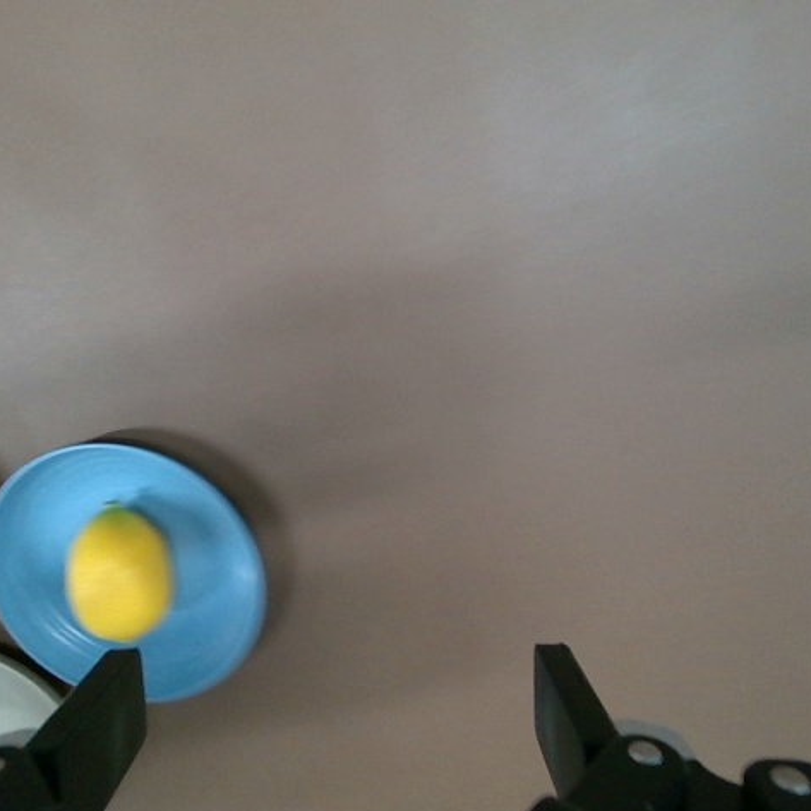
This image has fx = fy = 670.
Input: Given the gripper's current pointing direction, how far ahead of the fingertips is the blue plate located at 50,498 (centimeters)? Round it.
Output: 28
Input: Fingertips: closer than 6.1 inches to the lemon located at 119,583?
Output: No.
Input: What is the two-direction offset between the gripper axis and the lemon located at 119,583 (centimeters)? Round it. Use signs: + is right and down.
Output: (-15, 7)
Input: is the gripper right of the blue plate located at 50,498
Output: Yes.
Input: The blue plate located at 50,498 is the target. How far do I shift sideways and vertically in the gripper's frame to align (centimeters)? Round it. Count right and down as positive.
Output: (-21, 3)
